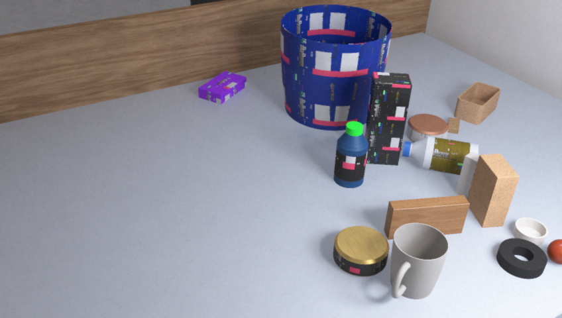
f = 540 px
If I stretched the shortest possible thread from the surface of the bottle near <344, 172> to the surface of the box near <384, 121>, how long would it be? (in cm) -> 3.5 cm
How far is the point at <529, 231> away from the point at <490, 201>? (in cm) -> 9.5 cm
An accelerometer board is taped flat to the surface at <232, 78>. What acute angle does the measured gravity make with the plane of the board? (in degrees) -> 90°
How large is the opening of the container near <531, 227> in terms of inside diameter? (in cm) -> 4.6 cm
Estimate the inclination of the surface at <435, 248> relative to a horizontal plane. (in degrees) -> 87°
